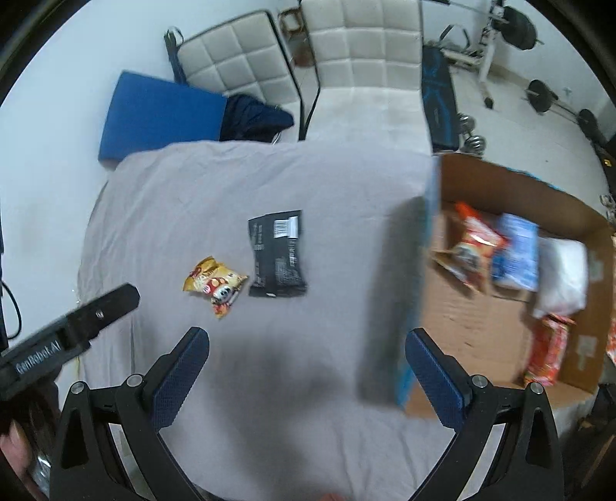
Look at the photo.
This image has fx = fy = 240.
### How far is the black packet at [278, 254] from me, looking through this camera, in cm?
32.1 cm.

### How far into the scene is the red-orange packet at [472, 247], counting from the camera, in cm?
22.3 cm.

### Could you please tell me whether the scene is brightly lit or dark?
The scene is brightly lit, with soft shadows on the cloth.

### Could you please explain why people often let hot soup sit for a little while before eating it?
They let it cool so that it doesn't burn their mouth.

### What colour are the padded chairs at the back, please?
The padded chairs are white.

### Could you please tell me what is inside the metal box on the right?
The box is actually cardboard, and it holds several packets.

